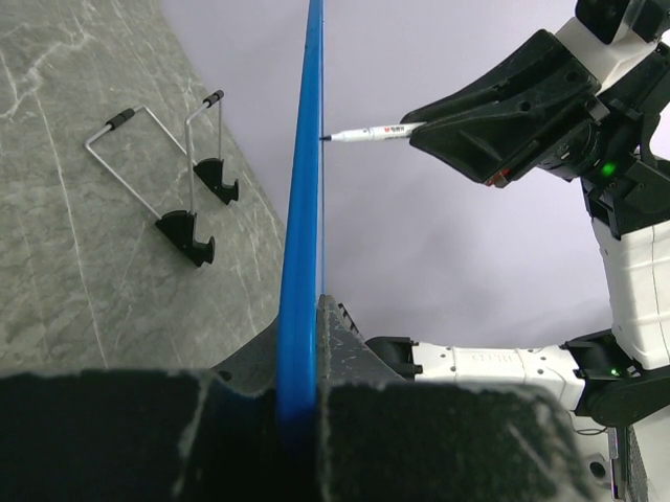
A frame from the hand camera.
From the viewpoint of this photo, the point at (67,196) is 35.8 centimetres away.
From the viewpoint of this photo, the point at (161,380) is 3.5 centimetres away.
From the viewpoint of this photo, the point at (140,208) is 43.7 centimetres away.
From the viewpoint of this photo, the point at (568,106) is 27.6 centimetres away.
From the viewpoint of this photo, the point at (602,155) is 36.4 centimetres away.
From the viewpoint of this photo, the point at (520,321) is 76.5 centimetres away.
